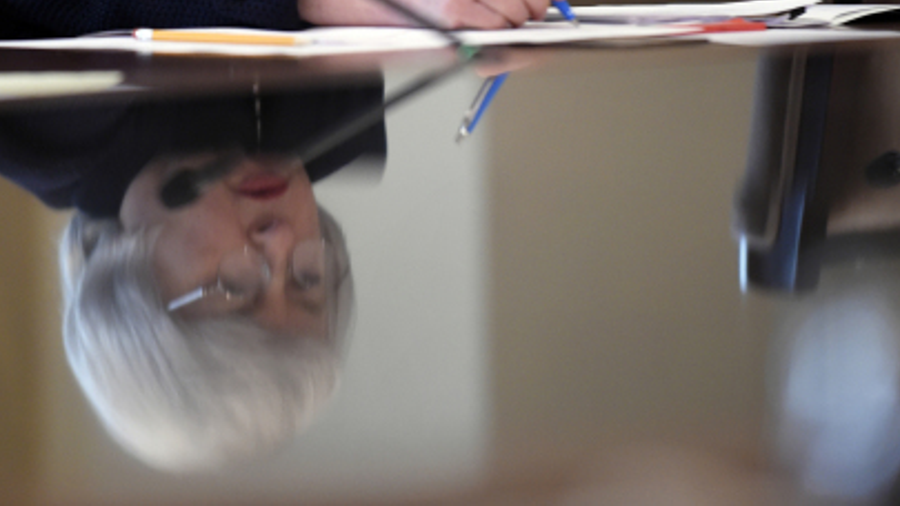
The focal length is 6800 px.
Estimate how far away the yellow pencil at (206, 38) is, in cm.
458.6
